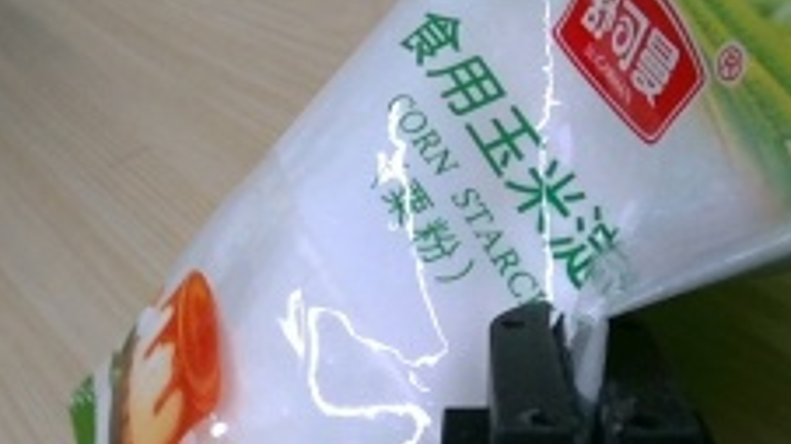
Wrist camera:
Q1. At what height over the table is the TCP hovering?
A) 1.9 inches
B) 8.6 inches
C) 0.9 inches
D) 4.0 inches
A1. A

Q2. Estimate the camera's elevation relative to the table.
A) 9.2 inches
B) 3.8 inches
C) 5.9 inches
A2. C

